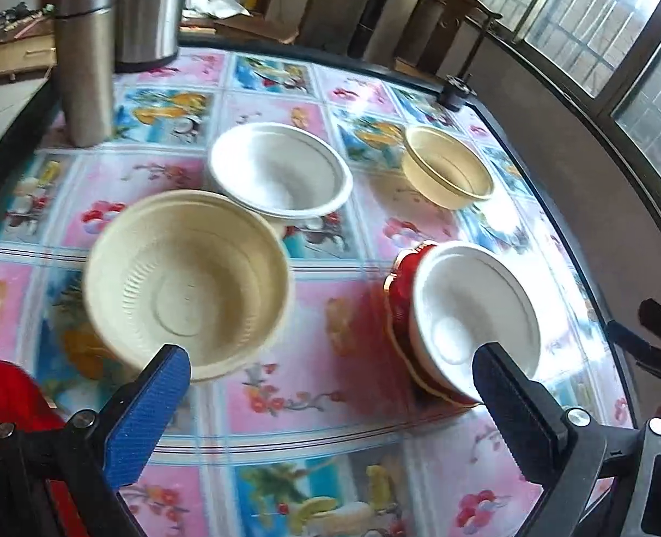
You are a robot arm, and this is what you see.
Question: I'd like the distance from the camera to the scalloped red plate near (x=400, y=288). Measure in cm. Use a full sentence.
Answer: Along the camera's viewing axis, the scalloped red plate near (x=400, y=288) is 26.4 cm out.

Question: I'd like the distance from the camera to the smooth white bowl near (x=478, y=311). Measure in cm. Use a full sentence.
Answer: Along the camera's viewing axis, the smooth white bowl near (x=478, y=311) is 30.6 cm out.

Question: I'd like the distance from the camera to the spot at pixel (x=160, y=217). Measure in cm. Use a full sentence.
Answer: Along the camera's viewing axis, the spot at pixel (x=160, y=217) is 23.0 cm out.

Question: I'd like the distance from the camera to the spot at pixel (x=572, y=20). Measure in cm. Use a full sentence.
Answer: Along the camera's viewing axis, the spot at pixel (x=572, y=20) is 95.5 cm out.

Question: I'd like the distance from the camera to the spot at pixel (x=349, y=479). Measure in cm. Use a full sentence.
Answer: Along the camera's viewing axis, the spot at pixel (x=349, y=479) is 20.5 cm out.

